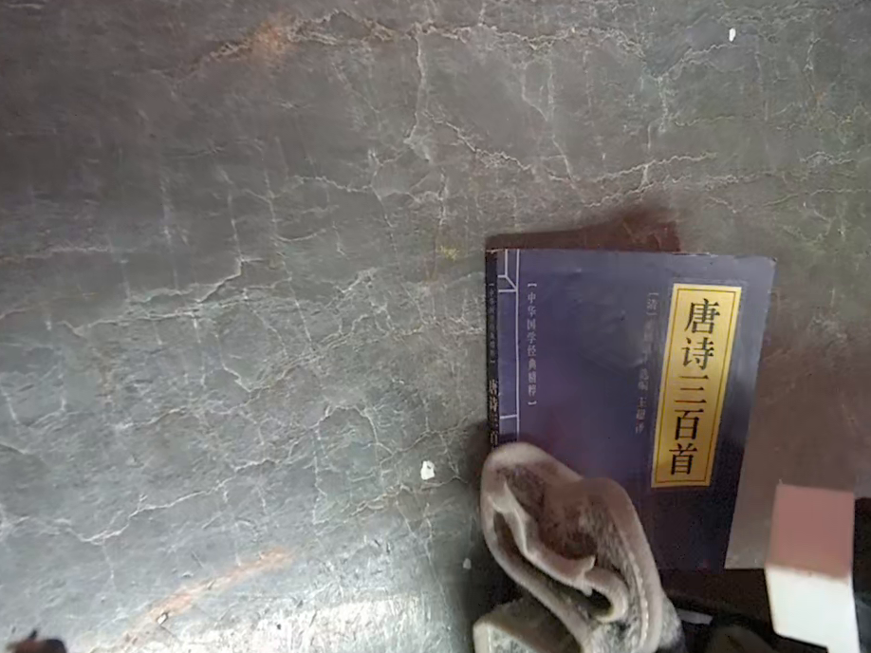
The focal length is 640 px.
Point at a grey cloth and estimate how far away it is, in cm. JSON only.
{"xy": [592, 614], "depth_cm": 22.3}
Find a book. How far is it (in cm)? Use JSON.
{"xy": [623, 338], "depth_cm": 29.4}
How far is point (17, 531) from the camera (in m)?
0.19
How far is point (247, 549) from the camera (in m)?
0.22
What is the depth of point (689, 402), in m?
0.31
